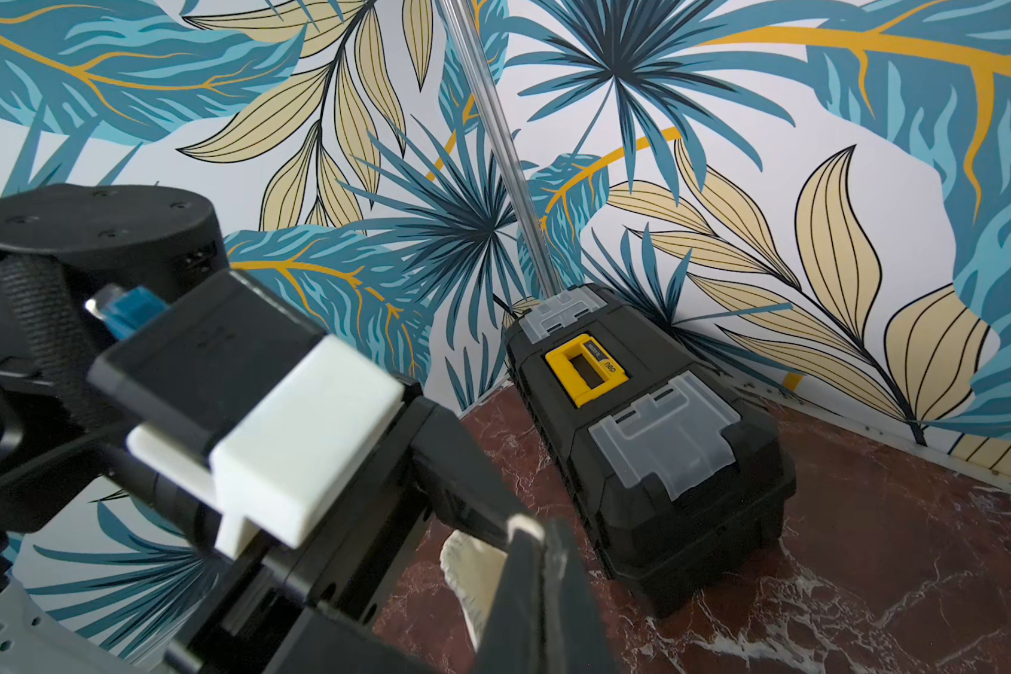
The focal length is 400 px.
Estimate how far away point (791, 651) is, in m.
0.383
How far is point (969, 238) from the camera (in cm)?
38.0
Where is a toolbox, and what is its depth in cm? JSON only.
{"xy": [675, 468], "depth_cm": 36.6}
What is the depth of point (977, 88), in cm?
33.1
